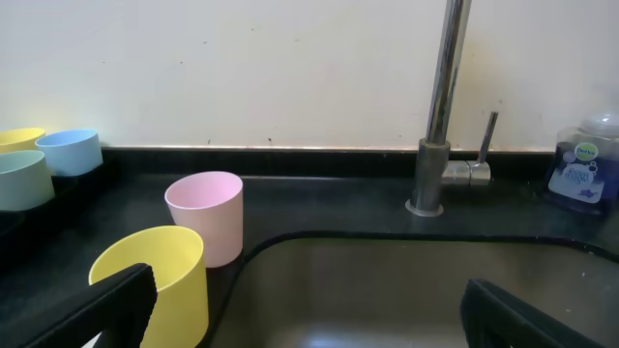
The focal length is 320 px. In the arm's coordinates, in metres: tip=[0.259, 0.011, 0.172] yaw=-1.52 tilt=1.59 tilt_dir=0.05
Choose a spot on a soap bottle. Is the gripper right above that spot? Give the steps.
Soap bottle: at (585, 165)
Where the gripper would land: below the image
Gap right in the image ≈ 0.331 m
Gap up in the image ≈ 0.286 m
Image right, in the arm's axes = (cos(yaw), sin(yaw)) = (cos(-1.52), sin(-1.52)) = (0.051, -0.999)
Image up, in the arm's axes = (-sin(yaw), cos(yaw)) = (0.999, 0.051)
Move = gap right × image right + gap up × image up = 0.331 × (0.051, -0.999) + 0.286 × (0.999, 0.051) = (0.303, -0.316) m
Target = tip + move = (0.259, 0.011) + (0.303, -0.316) = (0.562, -0.305) m
Length of the move = √(0.303² + (-0.316)²) = 0.438 m
Lined up (within 0.02 m)? 0.438 ≥ 0.02, so no
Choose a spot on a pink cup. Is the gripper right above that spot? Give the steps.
Pink cup: at (206, 217)
Where the gripper would land: below the image
Gap right in the image ≈ -0.103 m
Gap up in the image ≈ 0.173 m
Image right, in the arm's axes = (cos(yaw), sin(yaw)) = (cos(-1.52), sin(-1.52)) = (0.051, -0.999)
Image up, in the arm's axes = (-sin(yaw), cos(yaw)) = (0.999, 0.051)
Move = gap right × image right + gap up × image up = -0.103 × (0.051, -0.999) + 0.173 × (0.999, 0.051) = (0.168, 0.112) m
Target = tip + move = (0.259, 0.011) + (0.168, 0.112) = (0.427, 0.123) m
Length of the move = √(0.168² + 0.112²) = 0.202 m
Lined up (within 0.02 m)? 0.202 ≥ 0.02, so no
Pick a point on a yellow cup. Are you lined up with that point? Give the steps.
Yellow cup: at (182, 307)
Where the gripper would land: below the image
Gap right in the image ≈ -0.093 m
Gap up in the image ≈ 0.079 m
Image right, in the arm's axes = (cos(yaw), sin(yaw)) = (cos(-1.52), sin(-1.52)) = (0.051, -0.999)
Image up, in the arm's axes = (-sin(yaw), cos(yaw)) = (0.999, 0.051)
Move = gap right × image right + gap up × image up = -0.093 × (0.051, -0.999) + 0.079 × (0.999, 0.051) = (0.074, 0.097) m
Target = tip + move = (0.259, 0.011) + (0.074, 0.097) = (0.333, 0.108) m
Length of the move = √(0.074² + 0.097²) = 0.122 m
Lined up (within 0.02 m)? 0.122 ≥ 0.02, so no
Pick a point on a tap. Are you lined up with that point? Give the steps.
Tap: at (440, 115)
Where the gripper would land: below the image
Gap right in the image ≈ 0.146 m
Gap up in the image ≈ 0.289 m
Image right, in the arm's axes = (cos(yaw), sin(yaw)) = (cos(-1.52), sin(-1.52)) = (0.051, -0.999)
Image up, in the arm's axes = (-sin(yaw), cos(yaw)) = (0.999, 0.051)
Move = gap right × image right + gap up × image up = 0.146 × (0.051, -0.999) + 0.289 × (0.999, 0.051) = (0.296, -0.131) m
Target = tip + move = (0.259, 0.011) + (0.296, -0.131) = (0.555, -0.120) m
Length of the move = √(0.296² + (-0.131)²) = 0.324 m
Lined up (within 0.02 m)? 0.324 ≥ 0.02, so no
